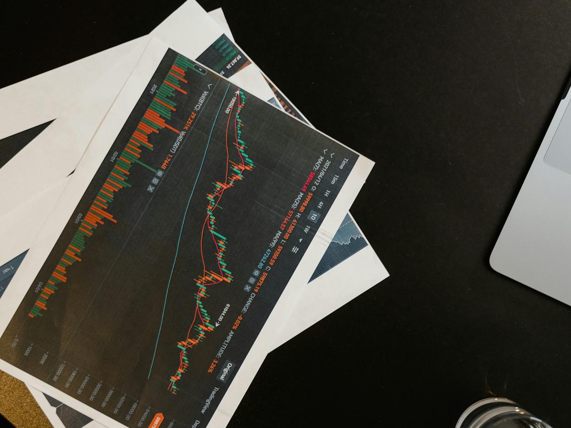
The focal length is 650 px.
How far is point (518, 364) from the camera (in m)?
0.576
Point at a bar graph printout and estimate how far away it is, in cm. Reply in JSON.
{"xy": [177, 257], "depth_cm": 55.3}
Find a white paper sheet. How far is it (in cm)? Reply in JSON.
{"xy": [22, 235], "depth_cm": 54.8}
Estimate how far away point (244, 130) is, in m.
0.557
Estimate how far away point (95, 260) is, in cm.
54.9
